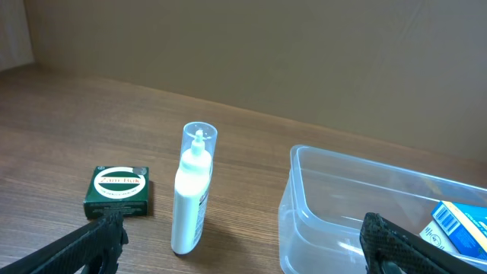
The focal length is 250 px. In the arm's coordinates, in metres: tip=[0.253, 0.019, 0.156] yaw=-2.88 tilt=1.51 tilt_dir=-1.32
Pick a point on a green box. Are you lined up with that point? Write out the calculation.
Green box: pixel (117, 193)
Going straight down, the gripper lands: below the image
Gap right in the image: about -0.113 m
Gap up in the image: about 0.141 m
Image right, in the arm's axes = (cos(yaw), sin(yaw)) = (cos(-2.88), sin(-2.88)) = (-0.966, -0.259)
Image up, in the arm's axes = (-sin(yaw), cos(yaw)) = (0.259, -0.966)
Move = gap right * image right + gap up * image up = -0.113 * (-0.966, -0.259) + 0.141 * (0.259, -0.966) = (0.146, -0.107) m
Target = tip + move = (0.253, 0.019) + (0.146, -0.107) = (0.399, -0.088) m
Distance to move = sqrt(0.146^2 + (-0.107)^2) = 0.181 m
Lined up (within 0.02 m)? 0.181 >= 0.02, so no
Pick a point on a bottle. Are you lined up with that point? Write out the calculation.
Bottle: pixel (193, 174)
Going straight down, the gripper lands: below the image
Gap right in the image: about -0.030 m
Gap up in the image: about 0.102 m
Image right, in the arm's axes = (cos(yaw), sin(yaw)) = (cos(-2.88), sin(-2.88)) = (-0.966, -0.259)
Image up, in the arm's axes = (-sin(yaw), cos(yaw)) = (0.259, -0.966)
Move = gap right * image right + gap up * image up = -0.030 * (-0.966, -0.259) + 0.102 * (0.259, -0.966) = (0.055, -0.091) m
Target = tip + move = (0.253, 0.019) + (0.055, -0.091) = (0.308, -0.072) m
Distance to move = sqrt(0.055^2 + (-0.091)^2) = 0.106 m
Lined up (within 0.02 m)? 0.106 >= 0.02, so no
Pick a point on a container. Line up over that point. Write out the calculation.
Container: pixel (342, 186)
Going straight down, the gripper lands: below the image
Gap right in the image: about 0.160 m
Gap up in the image: about 0.187 m
Image right, in the arm's axes = (cos(yaw), sin(yaw)) = (cos(-2.88), sin(-2.88)) = (-0.966, -0.259)
Image up, in the arm's axes = (-sin(yaw), cos(yaw)) = (0.259, -0.966)
Move = gap right * image right + gap up * image up = 0.160 * (-0.966, -0.259) + 0.187 * (0.259, -0.966) = (-0.106, -0.222) m
Target = tip + move = (0.253, 0.019) + (-0.106, -0.222) = (0.147, -0.203) m
Distance to move = sqrt((-0.106)^2 + (-0.222)^2) = 0.246 m
Already lined up (within 0.02 m)? 0.246 >= 0.02, so no
